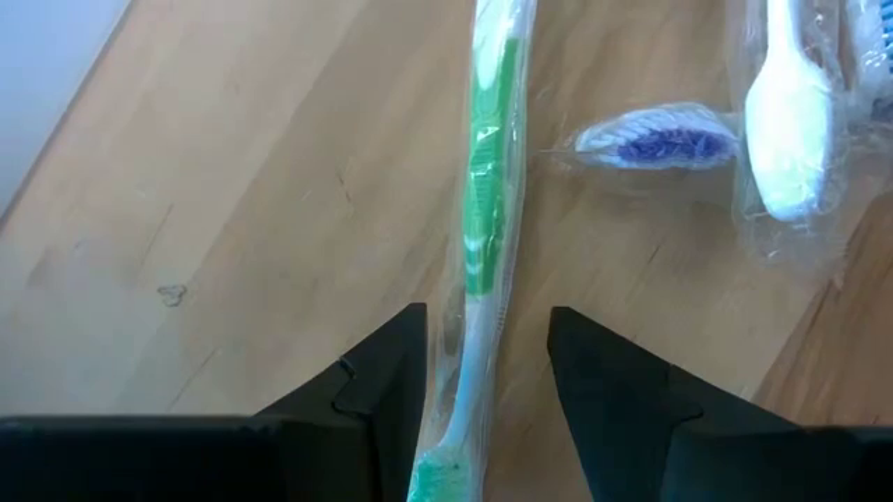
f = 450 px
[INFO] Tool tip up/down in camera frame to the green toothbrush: Down
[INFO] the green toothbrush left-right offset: 1.0 centimetres left
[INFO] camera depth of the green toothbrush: 10.1 centimetres
